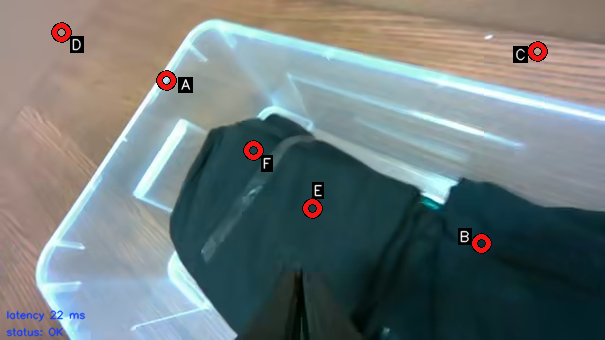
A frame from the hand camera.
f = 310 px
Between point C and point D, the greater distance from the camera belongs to point D.
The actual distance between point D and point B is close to 90.1 cm.
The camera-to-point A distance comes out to 28.7 cm.
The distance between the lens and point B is 18.4 cm.
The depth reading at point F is 26.9 cm.
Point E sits 22.4 cm from the camera.
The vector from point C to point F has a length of 29.5 cm.
